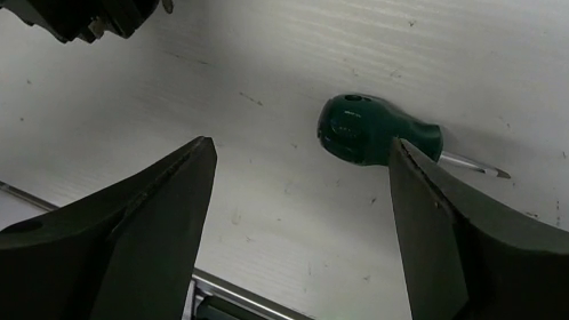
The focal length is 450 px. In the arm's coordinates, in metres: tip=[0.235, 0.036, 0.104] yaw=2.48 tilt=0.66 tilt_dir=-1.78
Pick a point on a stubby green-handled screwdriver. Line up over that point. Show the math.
Stubby green-handled screwdriver: pixel (359, 126)
Where the gripper would land: (367, 77)
Gap right in the image ≈ 0.003 m
Gap up in the image ≈ -0.017 m
Image right, in the arm's axes = (cos(yaw), sin(yaw)) = (cos(2.48), sin(2.48)) = (-0.789, 0.614)
Image up, in the arm's axes = (-sin(yaw), cos(yaw)) = (-0.614, -0.789)
Move = gap right × image right + gap up × image up = 0.003 × (-0.789, 0.614) + (-0.017) × (-0.614, -0.789) = (0.008, 0.015) m
Target = tip + move = (0.235, 0.036) + (0.008, 0.015) = (0.243, 0.051) m
Distance to move = √(0.008² + 0.015²) = 0.017 m
Lined up before moving (within 0.02 m)? 0.017 < 0.02, so yes
